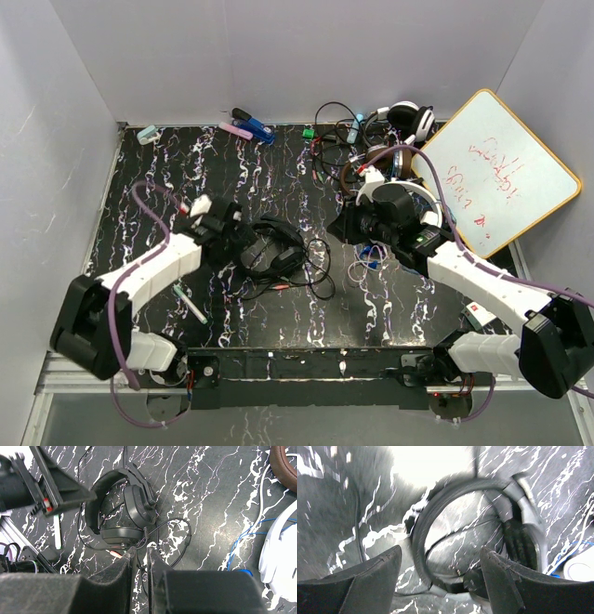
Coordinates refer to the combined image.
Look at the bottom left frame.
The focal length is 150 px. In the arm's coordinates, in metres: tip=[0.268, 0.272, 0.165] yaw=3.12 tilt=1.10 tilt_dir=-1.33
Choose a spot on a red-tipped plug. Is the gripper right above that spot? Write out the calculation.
Red-tipped plug: at (115, 552)
Going straight down, the gripper lands at: (180, 552)
Error right in the picture ≈ -0.144 m
Error up in the picture ≈ 0.003 m
Picture right, in the arm's axes = (cos(yaw), sin(yaw)) = (cos(3.12), sin(3.12)) = (-1.000, 0.022)
Picture up, in the arm's axes = (-sin(yaw), cos(yaw)) = (-0.022, -1.000)
Move = error right × picture right + error up × picture up = -0.144 × (-1.000, 0.022) + 0.003 × (-0.022, -1.000) = (0.144, -0.006) m
Target = tip + move = (0.268, 0.272) + (0.144, -0.006) = (0.412, 0.266) m
Distance to move = √(0.144² + (-0.006)²) = 0.144 m
Lined up (within 0.02 m)? 0.144 ≥ 0.02, so no
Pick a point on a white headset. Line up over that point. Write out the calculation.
White headset: at (280, 547)
Going straight down, the gripper lands at: (180, 552)
Error right in the picture ≈ 0.132 m
Error up in the picture ≈ 0.002 m
Picture right, in the arm's axes = (cos(yaw), sin(yaw)) = (cos(3.12), sin(3.12)) = (-1.000, 0.022)
Picture up, in the arm's axes = (-sin(yaw), cos(yaw)) = (-0.022, -1.000)
Move = error right × picture right + error up × picture up = 0.132 × (-1.000, 0.022) + 0.002 × (-0.022, -1.000) = (-0.132, 0.001) m
Target = tip + move = (0.268, 0.272) + (-0.132, 0.001) = (0.136, 0.273) m
Distance to move = √((-0.132)² + 0.001²) = 0.132 m
Lined up before moving (within 0.02 m)? 0.132 ≥ 0.02, so no
